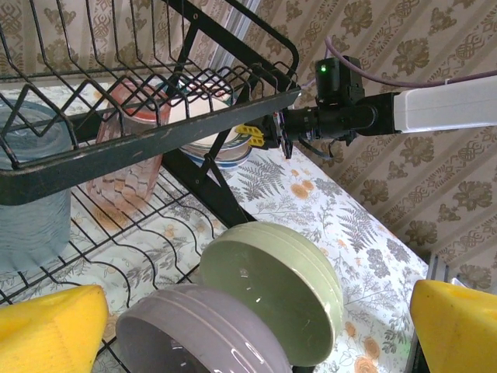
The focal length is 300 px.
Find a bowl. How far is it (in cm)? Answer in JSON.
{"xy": [303, 320], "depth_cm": 30.4}
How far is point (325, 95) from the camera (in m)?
0.49
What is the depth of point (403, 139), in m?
0.66
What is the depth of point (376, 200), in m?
0.74
